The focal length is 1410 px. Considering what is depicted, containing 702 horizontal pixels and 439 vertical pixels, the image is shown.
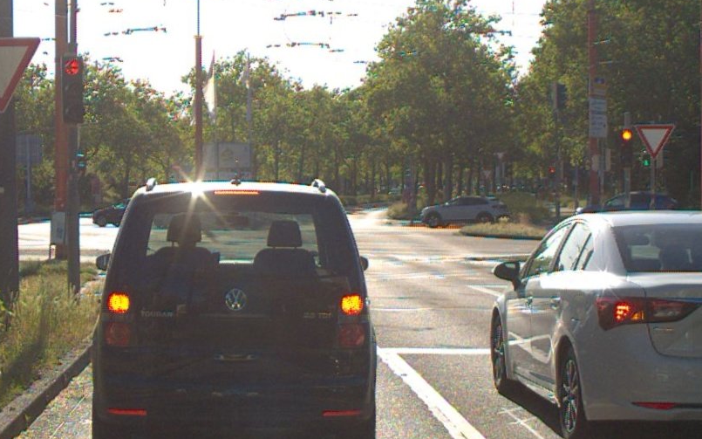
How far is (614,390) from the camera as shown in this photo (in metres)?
8.58

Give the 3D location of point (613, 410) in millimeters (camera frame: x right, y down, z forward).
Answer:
(1568, 1092, 8593)

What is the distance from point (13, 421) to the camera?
8.97m

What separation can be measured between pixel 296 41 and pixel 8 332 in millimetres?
24028

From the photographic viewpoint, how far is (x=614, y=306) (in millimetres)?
8716

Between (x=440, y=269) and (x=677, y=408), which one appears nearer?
(x=677, y=408)

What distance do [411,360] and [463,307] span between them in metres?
7.49

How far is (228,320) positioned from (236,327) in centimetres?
8

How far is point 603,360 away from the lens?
8.72m

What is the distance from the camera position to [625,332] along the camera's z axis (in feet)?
27.9

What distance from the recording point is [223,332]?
8015 millimetres

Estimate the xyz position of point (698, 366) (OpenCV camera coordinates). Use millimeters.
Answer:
(1990, 801, 8275)

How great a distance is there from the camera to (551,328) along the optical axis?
9900mm

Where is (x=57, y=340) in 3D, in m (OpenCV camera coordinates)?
(-2.80, 1.11, 13.27)

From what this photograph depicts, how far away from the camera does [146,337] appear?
315 inches

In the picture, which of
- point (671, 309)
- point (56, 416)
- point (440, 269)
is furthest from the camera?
point (440, 269)

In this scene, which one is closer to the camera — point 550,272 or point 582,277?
point 582,277

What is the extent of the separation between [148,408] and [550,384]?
11.3 feet

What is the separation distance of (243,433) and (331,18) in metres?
28.8

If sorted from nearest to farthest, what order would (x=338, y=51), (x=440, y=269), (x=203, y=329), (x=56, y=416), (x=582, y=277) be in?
(x=203, y=329) < (x=582, y=277) < (x=56, y=416) < (x=440, y=269) < (x=338, y=51)

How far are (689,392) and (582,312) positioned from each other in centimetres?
96

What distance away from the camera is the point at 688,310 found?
8371 mm
